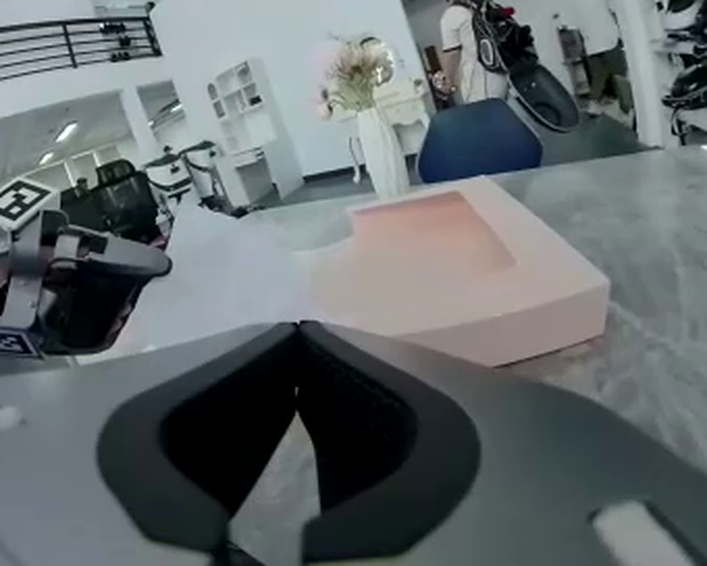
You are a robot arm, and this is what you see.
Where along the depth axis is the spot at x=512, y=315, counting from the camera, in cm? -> 24.9 cm, roughly.
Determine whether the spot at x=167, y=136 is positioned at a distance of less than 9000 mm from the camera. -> yes
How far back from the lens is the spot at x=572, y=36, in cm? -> 331.4 cm, roughly.
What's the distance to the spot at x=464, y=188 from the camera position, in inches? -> Around 18.3 in.
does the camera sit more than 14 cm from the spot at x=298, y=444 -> yes
